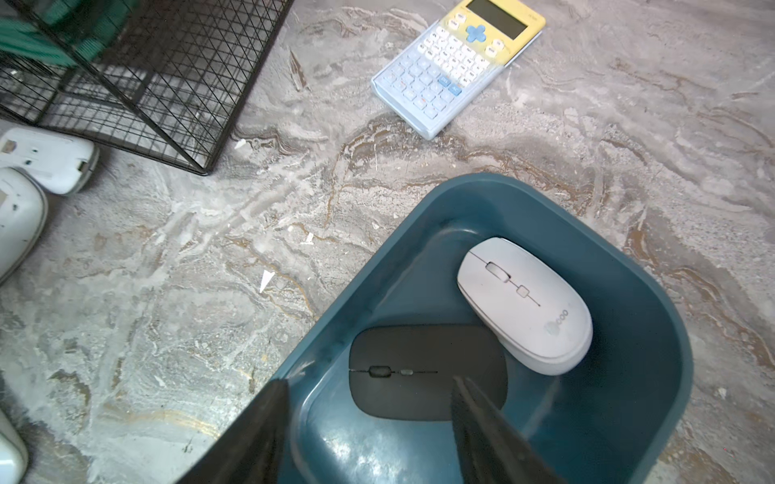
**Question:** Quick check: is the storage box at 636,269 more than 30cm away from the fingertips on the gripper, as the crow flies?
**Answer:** no

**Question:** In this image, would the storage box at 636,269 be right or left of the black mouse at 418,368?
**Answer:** right

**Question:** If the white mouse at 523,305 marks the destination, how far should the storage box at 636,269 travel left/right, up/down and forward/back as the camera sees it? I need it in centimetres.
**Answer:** left: 4.5 / down: 2.7 / forward: 3.4

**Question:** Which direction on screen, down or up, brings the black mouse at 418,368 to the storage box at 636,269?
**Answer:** up

